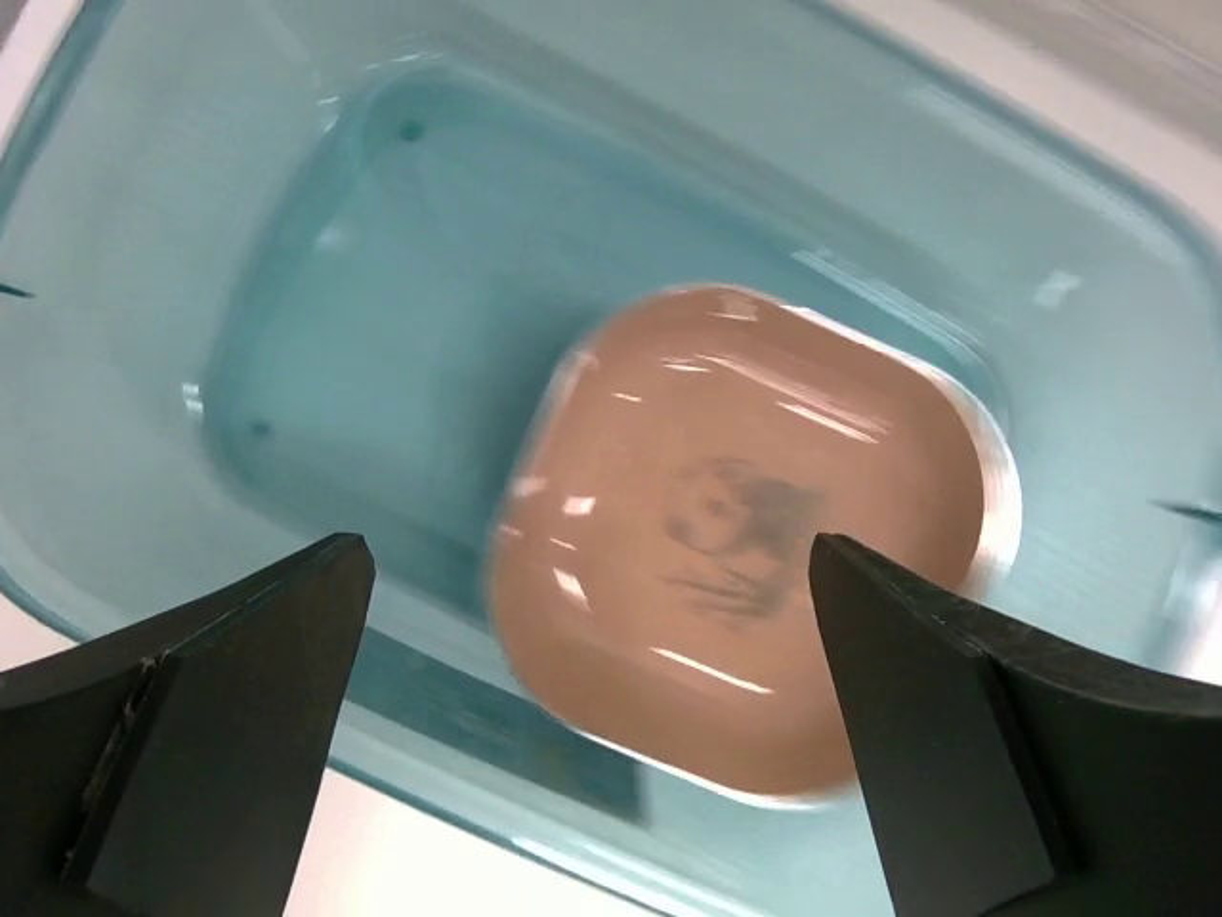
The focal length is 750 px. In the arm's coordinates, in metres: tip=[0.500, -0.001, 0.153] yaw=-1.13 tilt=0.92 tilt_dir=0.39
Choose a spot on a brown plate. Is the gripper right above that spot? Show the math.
Brown plate: at (722, 425)
Going straight down, the gripper lands at: (580, 527)
Offset right in the image ≈ 0.047 m
Offset up in the image ≈ 0.033 m
Image right, in the arm's axes = (cos(yaw), sin(yaw)) = (cos(-1.13), sin(-1.13)) = (0.427, -0.904)
Image up, in the arm's axes = (-sin(yaw), cos(yaw)) = (0.904, 0.427)
Move = offset right × image right + offset up × image up = 0.047 × (0.427, -0.904) + 0.033 × (0.904, 0.427) = (0.050, -0.028) m
New position = tip + move = (0.500, -0.001) + (0.050, -0.028) = (0.550, -0.029) m
Distance to move = √(0.050² + (-0.028)²) = 0.057 m
Lined up (within 0.02 m)? 0.057 ≥ 0.02, so no
